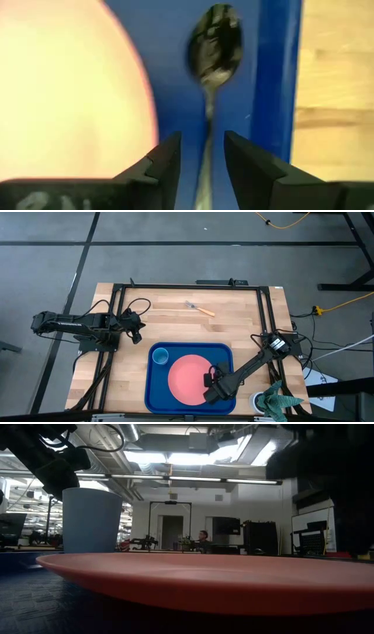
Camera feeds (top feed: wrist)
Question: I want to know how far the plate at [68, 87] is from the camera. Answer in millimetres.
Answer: 126

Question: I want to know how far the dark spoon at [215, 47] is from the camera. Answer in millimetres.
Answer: 121

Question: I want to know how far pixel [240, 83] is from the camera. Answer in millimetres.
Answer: 137

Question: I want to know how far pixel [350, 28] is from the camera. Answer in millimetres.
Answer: 145

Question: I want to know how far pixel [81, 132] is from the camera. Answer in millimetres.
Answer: 128

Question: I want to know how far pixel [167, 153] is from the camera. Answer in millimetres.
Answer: 72

